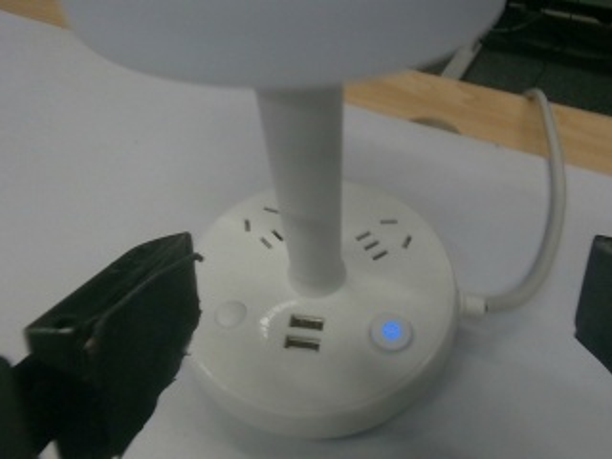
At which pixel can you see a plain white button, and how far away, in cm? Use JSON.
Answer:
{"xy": [230, 314], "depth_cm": 16.8}

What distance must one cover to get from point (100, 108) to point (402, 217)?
0.245m

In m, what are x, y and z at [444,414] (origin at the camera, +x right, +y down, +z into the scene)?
(0.056, 0.075, 0.164)

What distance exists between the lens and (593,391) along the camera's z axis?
164 millimetres

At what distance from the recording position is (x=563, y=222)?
0.709ft

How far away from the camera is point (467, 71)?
161.8 cm

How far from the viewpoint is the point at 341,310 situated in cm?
16.4

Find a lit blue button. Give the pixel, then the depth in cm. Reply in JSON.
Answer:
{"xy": [393, 333], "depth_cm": 15.5}

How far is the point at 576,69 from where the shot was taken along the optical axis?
62.78 inches

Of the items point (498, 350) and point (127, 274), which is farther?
point (498, 350)

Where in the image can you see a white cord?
(555, 209)

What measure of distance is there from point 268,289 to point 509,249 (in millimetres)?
130

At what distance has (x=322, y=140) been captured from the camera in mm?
114

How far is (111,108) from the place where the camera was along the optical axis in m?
0.316

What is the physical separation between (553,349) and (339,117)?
0.147m

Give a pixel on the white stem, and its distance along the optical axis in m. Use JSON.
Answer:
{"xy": [308, 180], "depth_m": 0.124}

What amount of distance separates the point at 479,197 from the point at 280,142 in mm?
165

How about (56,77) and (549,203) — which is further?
(56,77)

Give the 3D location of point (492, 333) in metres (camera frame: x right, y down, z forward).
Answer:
(0.086, 0.048, 0.184)

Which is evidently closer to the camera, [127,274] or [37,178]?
[127,274]

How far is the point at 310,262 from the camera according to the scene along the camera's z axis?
0.156 meters
